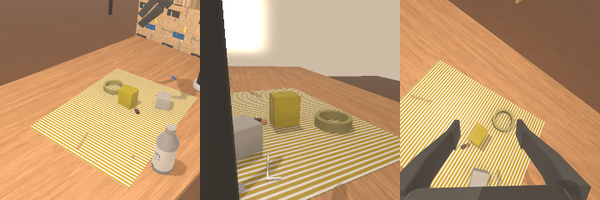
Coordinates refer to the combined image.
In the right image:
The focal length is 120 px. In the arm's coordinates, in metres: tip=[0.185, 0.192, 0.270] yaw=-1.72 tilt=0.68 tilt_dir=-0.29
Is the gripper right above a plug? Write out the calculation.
Plug: pixel (464, 146)
Spot straight below the gripper: (478, 138)
Offset right in the image ≈ -0.052 m
Offset up in the image ≈ -0.027 m
Image right, in the arm's axes = (cos(yaw), sin(yaw)) = (cos(-1.72), sin(-1.72)) = (-0.149, -0.989)
Image up, in the arm's axes = (-sin(yaw), cos(yaw)) = (0.989, -0.149)
Move = offset right · image right + offset up · image up = -0.052 · (-0.149, -0.989) + (-0.027) · (0.989, -0.149) = (-0.019, 0.055) m
Goal = tip + move = (0.185, 0.192) + (-0.019, 0.055) = (0.166, 0.247) m
Length of the move = √((-0.019)² + 0.055²) = 0.058 m
Lined up (within 0.02 m)? 0.058 ≥ 0.02, so no
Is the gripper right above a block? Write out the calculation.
Block: pixel (477, 134)
Spot straight below the gripper: (478, 138)
Offset right in the image ≈ -0.004 m
Offset up in the image ≈ 0.011 m
Image right, in the arm's axes = (cos(yaw), sin(yaw)) = (cos(-1.72), sin(-1.72)) = (-0.149, -0.989)
Image up, in the arm's axes = (-sin(yaw), cos(yaw)) = (0.989, -0.149)
Move = offset right · image right + offset up · image up = -0.004 · (-0.149, -0.989) + 0.011 · (0.989, -0.149) = (0.011, 0.002) m
Goal = tip + move = (0.185, 0.192) + (0.011, 0.002) = (0.196, 0.194) m
Length of the move = √(0.011² + 0.002²) = 0.011 m
Lined up (within 0.02 m)? 0.011 < 0.02, so yes
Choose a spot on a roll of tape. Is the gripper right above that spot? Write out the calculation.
Roll of tape: pixel (510, 116)
Spot straight below the gripper: (478, 138)
Offset right in the image ≈ 0.142 m
Offset up in the image ≈ 0.093 m
Image right, in the arm's axes = (cos(yaw), sin(yaw)) = (cos(-1.72), sin(-1.72)) = (-0.149, -0.989)
Image up, in the arm's axes = (-sin(yaw), cos(yaw)) = (0.989, -0.149)
Move = offset right · image right + offset up · image up = 0.142 · (-0.149, -0.989) + 0.093 · (0.989, -0.149) = (0.071, -0.154) m
Goal = tip + move = (0.185, 0.192) + (0.071, -0.154) = (0.256, 0.038) m
Length of the move = √(0.071² + (-0.154)²) = 0.170 m
Lined up (within 0.02 m)? 0.170 ≥ 0.02, so no
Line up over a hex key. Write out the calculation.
Hex key: pixel (499, 181)
Spot straight below the gripper: (478, 138)
Offset right in the image ≈ 0.084 m
Offset up in the image ≈ -0.153 m
Image right, in the arm's axes = (cos(yaw), sin(yaw)) = (cos(-1.72), sin(-1.72)) = (-0.149, -0.989)
Image up, in the arm's axes = (-sin(yaw), cos(yaw)) = (0.989, -0.149)
Move = offset right · image right + offset up · image up = 0.084 · (-0.149, -0.989) + (-0.153) · (0.989, -0.149) = (-0.164, -0.060) m
Goal = tip + move = (0.185, 0.192) + (-0.164, -0.060) = (0.021, 0.132) m
Length of the move = √((-0.164)² + (-0.060)²) = 0.175 m
Lined up before the move (within 0.02 m)? 0.175 ≥ 0.02, so no
